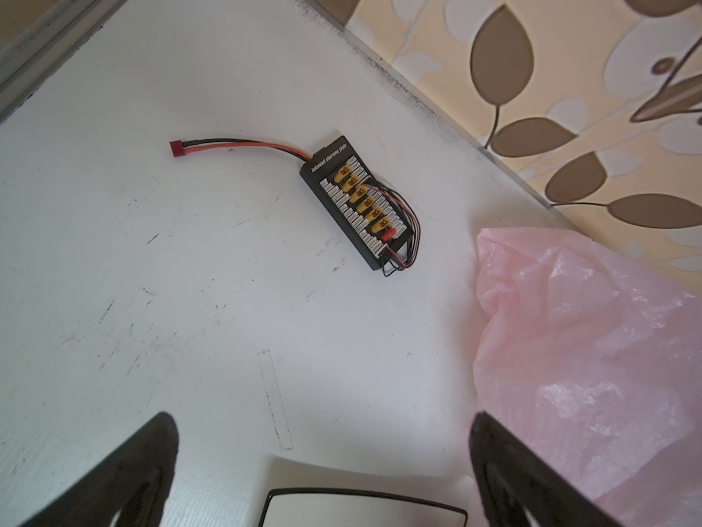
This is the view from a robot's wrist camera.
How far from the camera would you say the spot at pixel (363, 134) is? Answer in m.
Approximately 0.377 metres.
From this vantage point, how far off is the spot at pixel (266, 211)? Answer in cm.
Approximately 30.5 centimetres.
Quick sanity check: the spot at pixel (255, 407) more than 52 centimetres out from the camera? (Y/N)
N.
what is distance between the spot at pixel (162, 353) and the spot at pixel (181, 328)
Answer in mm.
Approximately 25 millimetres.
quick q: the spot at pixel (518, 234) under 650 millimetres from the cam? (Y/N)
Y.
